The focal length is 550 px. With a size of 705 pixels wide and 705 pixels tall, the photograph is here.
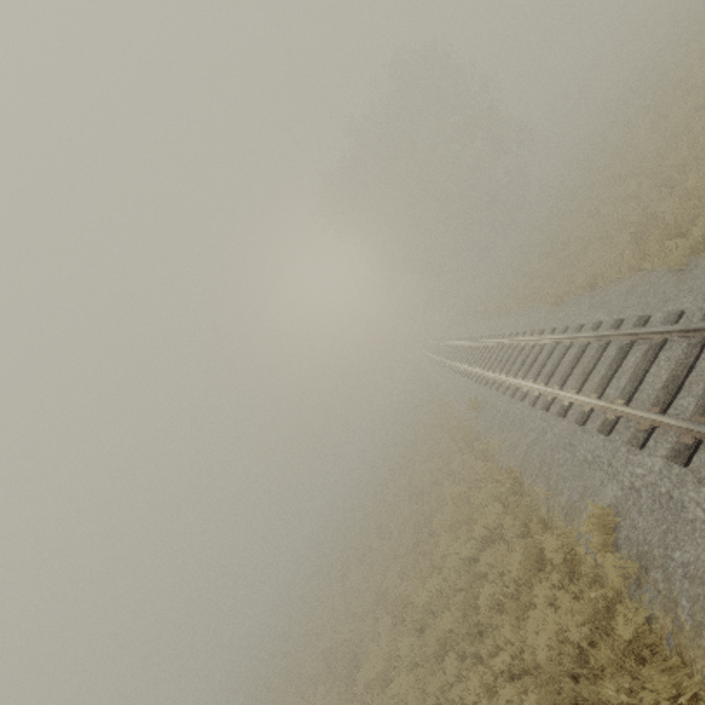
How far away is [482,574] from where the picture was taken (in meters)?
12.3

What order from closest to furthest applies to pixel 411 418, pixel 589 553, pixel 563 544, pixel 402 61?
1. pixel 589 553
2. pixel 563 544
3. pixel 411 418
4. pixel 402 61

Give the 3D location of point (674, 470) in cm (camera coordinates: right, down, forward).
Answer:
(413, 150, 662)

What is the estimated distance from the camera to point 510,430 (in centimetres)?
1514

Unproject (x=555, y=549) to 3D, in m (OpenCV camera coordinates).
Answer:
(3.39, 3.26, 8.86)

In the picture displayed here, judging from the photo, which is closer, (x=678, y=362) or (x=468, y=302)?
(x=678, y=362)

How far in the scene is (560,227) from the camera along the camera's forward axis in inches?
1034

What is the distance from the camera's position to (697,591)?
17.7 ft

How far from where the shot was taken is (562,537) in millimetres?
8819

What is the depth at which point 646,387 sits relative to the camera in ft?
28.1

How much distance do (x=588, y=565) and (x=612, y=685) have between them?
7.23 feet

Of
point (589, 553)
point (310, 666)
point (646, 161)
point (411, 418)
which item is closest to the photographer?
point (589, 553)

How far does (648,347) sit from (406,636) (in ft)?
30.6

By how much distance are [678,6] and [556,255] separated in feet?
81.3

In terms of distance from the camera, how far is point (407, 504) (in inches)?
941

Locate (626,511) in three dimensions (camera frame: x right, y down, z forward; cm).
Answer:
(389, 225, 743)
